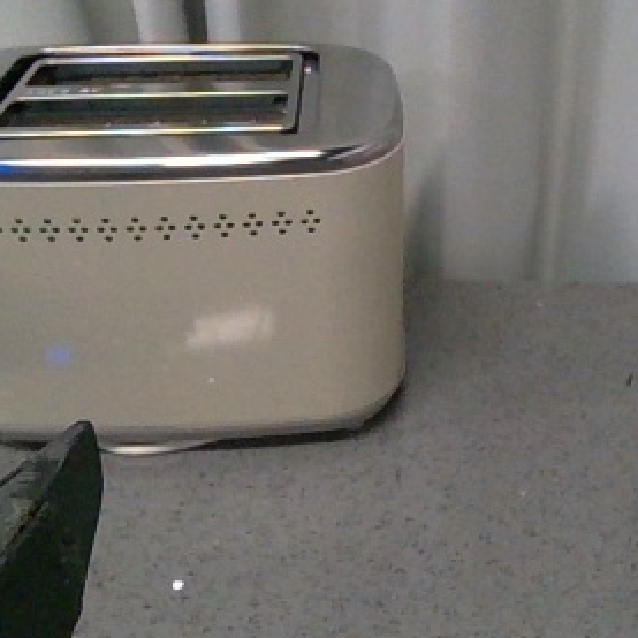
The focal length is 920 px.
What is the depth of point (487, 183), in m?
0.64
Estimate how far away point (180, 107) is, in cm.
45.7
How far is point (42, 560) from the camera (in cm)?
8.3
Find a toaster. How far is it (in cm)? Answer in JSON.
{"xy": [155, 231], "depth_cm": 42.0}
